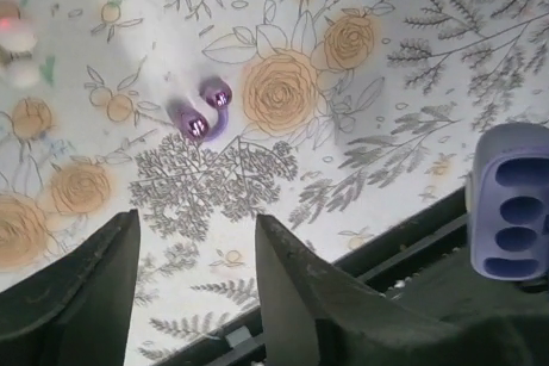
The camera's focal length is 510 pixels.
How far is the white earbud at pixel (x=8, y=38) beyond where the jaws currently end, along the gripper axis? approx. 3 inches
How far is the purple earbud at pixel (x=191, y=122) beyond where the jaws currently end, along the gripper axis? approx. 3 inches
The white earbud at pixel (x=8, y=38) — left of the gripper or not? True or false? true
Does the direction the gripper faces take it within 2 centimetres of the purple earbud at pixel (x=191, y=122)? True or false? false
